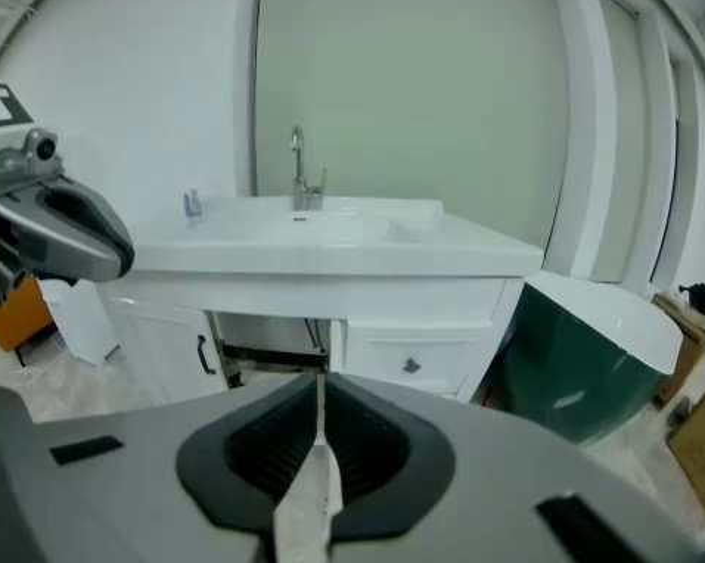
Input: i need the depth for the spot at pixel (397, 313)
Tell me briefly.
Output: Estimated at 40.2 cm.
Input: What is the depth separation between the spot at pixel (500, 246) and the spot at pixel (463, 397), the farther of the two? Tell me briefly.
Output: About 16.5 cm further away.
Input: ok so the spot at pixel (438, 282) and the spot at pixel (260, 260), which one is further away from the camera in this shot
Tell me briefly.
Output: Looks like the spot at pixel (438, 282).
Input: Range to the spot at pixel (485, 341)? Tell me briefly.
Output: Depth: 43.7 cm.
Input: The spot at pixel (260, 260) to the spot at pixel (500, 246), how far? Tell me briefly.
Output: Close to 41.2 cm.
